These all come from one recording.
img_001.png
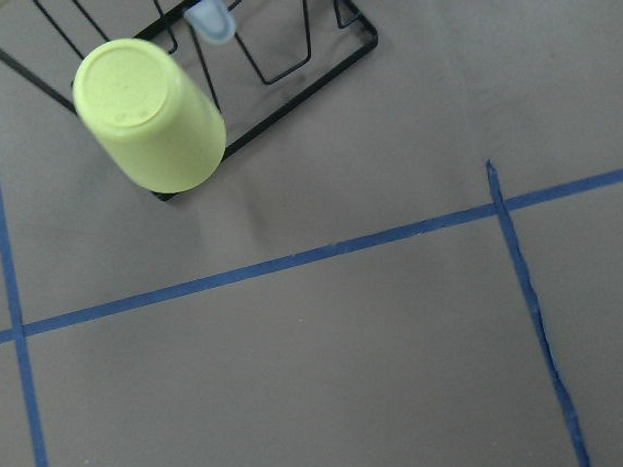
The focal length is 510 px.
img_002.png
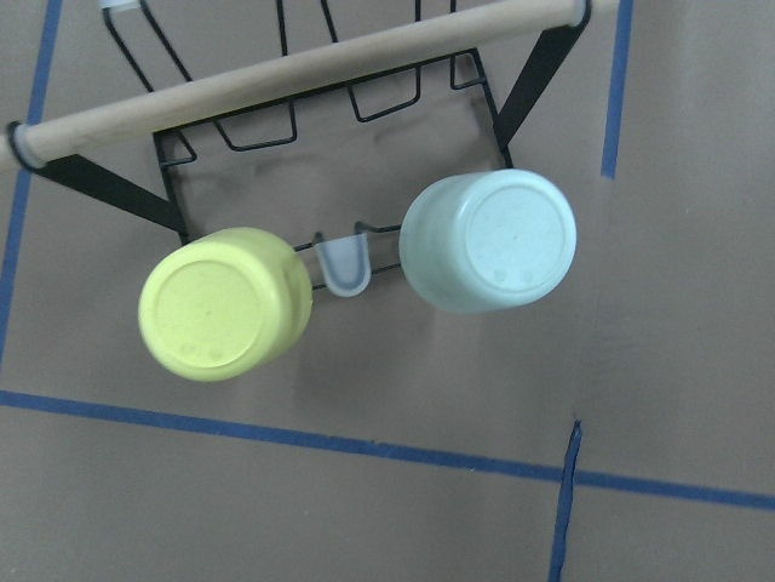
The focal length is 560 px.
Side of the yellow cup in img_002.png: left.
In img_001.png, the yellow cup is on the left.
